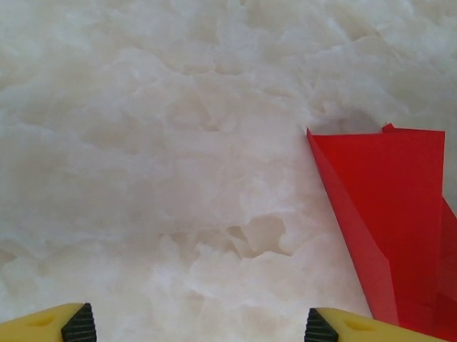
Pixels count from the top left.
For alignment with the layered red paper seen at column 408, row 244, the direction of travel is right.
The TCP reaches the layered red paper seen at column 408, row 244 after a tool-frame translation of 0.127 m to the right, 0.052 m down and 0.114 m forward.
